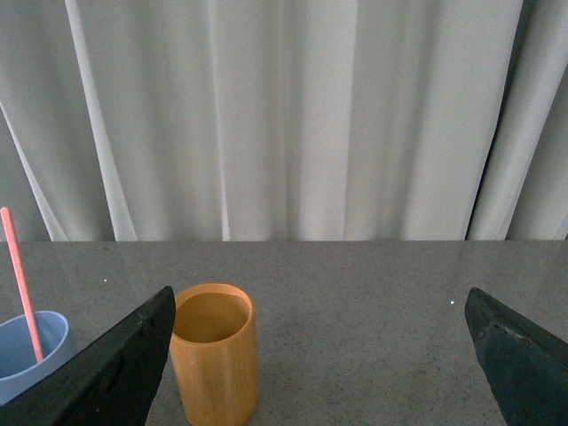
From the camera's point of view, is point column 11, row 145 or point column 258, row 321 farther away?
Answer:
point column 11, row 145
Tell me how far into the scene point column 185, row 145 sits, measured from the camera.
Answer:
603 mm
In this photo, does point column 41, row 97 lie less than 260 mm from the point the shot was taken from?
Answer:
no
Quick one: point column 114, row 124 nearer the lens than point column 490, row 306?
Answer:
no
